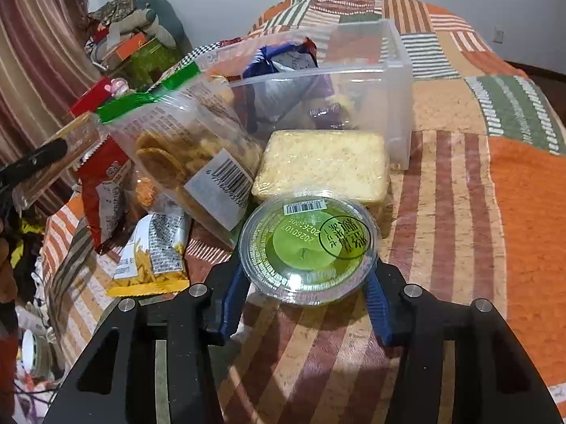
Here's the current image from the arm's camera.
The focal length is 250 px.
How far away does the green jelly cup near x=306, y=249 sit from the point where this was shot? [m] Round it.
I'd estimate 0.10 m.
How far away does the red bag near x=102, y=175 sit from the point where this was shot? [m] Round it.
I'd estimate 0.12 m.
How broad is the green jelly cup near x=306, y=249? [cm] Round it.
The green jelly cup near x=306, y=249: about 6 cm.
